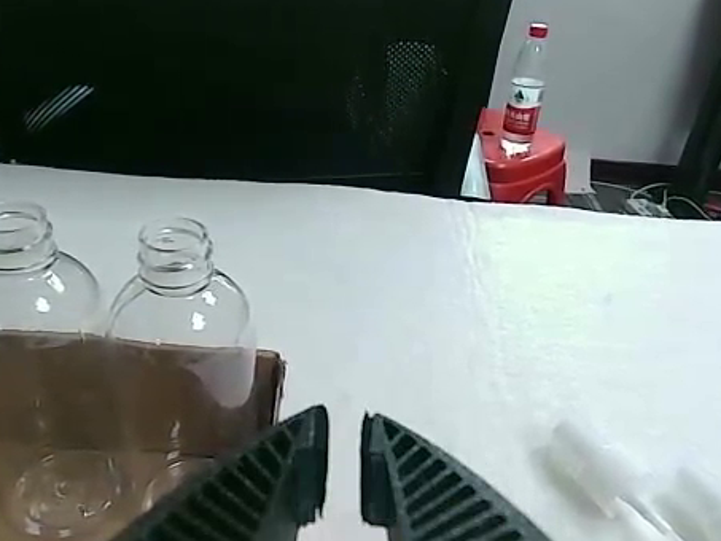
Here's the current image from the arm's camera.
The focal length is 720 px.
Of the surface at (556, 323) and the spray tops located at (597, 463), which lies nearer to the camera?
spray tops located at (597, 463)
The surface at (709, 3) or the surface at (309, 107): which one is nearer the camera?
surface at (309, 107)
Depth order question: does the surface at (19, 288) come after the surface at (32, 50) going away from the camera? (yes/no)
no
